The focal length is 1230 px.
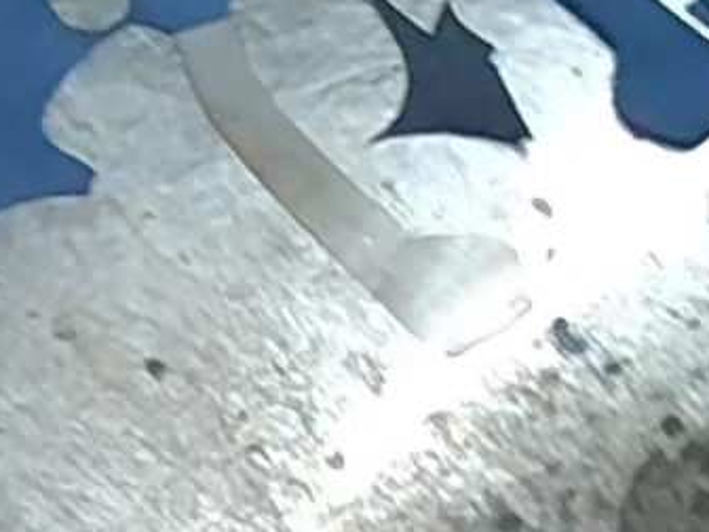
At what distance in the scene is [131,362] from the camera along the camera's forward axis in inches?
22.35

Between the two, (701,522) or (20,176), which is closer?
(701,522)

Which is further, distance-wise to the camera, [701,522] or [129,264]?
[129,264]

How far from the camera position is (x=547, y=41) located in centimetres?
65.3

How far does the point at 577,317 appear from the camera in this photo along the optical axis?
22.84 inches

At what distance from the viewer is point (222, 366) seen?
0.57 m

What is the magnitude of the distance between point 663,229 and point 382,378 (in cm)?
15.8

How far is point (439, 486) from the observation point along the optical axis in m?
0.55

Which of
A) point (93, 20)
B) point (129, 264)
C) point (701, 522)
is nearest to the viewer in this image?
point (701, 522)

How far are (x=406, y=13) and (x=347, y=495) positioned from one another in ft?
0.87

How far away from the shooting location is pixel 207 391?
0.56 metres

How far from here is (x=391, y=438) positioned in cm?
55.4

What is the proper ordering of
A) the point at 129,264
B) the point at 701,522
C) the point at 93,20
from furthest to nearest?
the point at 93,20, the point at 129,264, the point at 701,522

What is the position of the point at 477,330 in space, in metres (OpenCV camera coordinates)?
(0.057, 0.030, 0.577)

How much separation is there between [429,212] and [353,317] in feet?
0.23

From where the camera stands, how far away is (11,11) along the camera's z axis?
65.4cm

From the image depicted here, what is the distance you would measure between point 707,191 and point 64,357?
1.057 feet

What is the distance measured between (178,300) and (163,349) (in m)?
0.03

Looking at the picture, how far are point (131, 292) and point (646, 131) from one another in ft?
0.89

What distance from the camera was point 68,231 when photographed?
1.959ft

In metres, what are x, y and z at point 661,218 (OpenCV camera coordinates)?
(0.150, -0.023, 0.607)

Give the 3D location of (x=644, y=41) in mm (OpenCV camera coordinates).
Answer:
(155, -120, 655)
